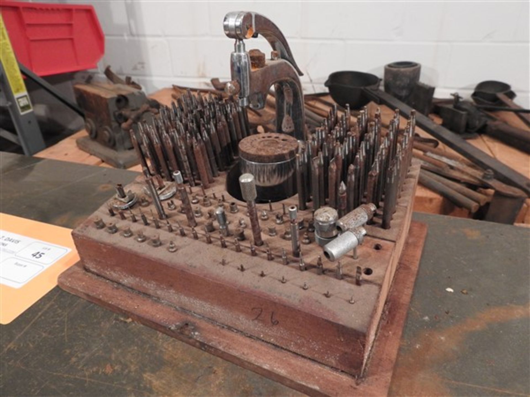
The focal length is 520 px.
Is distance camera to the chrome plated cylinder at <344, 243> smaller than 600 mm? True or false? True.
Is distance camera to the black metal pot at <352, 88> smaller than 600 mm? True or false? False.
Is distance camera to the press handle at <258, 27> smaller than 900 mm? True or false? True.
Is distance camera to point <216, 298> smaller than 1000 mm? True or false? True.
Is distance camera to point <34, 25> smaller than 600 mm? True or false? False.
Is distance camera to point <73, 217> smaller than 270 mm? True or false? False.
